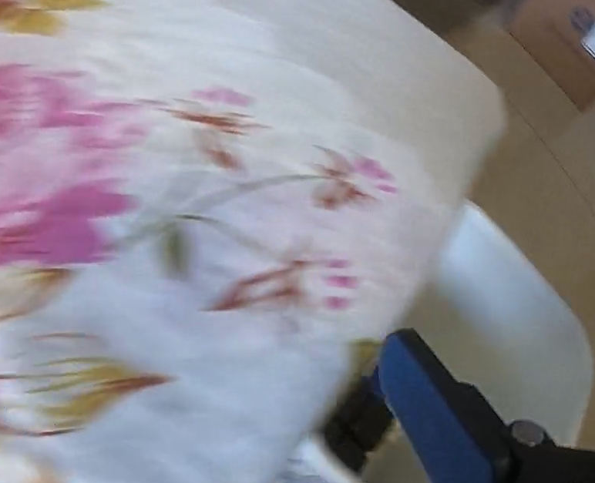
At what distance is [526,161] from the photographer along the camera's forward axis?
2.843 ft

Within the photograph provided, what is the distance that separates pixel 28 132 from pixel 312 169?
0.138m

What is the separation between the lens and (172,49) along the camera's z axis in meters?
0.240

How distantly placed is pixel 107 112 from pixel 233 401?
0.471 feet

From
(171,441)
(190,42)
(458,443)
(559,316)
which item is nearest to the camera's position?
(458,443)

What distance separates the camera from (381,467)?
0.487 metres

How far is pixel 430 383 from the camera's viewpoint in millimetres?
93

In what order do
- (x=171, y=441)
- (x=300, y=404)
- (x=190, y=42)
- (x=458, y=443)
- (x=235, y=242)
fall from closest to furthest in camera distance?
(x=458, y=443) → (x=171, y=441) → (x=300, y=404) → (x=235, y=242) → (x=190, y=42)

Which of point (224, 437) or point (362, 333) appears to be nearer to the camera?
point (224, 437)

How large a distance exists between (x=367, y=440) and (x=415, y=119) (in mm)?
316

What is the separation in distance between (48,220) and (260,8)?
0.201 metres

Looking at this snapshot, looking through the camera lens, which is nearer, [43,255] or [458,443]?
[458,443]

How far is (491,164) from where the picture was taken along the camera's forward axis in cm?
80.7

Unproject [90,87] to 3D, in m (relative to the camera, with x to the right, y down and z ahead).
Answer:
(-0.100, -0.076, 0.208)

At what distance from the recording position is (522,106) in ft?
3.157

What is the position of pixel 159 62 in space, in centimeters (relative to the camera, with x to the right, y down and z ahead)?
(-7.1, -9.6, 23.2)

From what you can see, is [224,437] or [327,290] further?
[327,290]

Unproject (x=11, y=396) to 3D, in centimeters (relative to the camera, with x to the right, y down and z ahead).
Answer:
(-9.8, 5.8, 14.0)

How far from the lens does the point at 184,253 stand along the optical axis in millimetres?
190

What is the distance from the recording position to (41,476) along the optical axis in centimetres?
13.4

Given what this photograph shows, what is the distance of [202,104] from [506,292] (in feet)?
0.940

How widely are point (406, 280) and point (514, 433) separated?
15.0 cm

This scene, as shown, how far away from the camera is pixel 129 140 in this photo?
0.204 m
